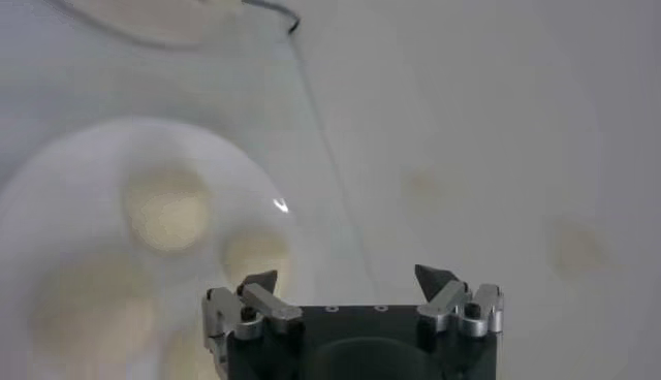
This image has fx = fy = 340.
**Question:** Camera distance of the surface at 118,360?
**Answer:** Estimated at 25.9 centimetres.

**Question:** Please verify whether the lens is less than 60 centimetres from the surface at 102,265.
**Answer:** yep

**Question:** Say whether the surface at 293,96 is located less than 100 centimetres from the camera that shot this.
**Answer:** yep

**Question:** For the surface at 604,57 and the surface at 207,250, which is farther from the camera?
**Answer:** The surface at 604,57 is further away.

